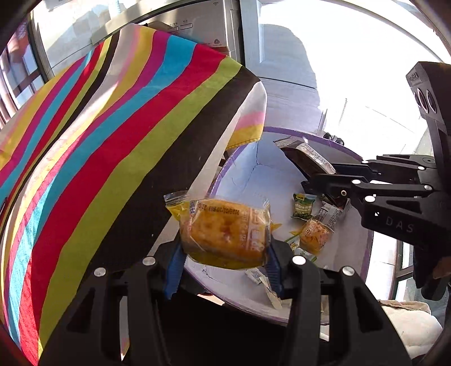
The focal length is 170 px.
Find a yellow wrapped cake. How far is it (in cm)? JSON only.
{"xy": [225, 233], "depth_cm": 9.3}
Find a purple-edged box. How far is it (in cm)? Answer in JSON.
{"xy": [242, 174], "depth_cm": 35.4}
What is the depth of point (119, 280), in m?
0.063
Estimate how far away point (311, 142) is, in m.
0.321
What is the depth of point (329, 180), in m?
0.127
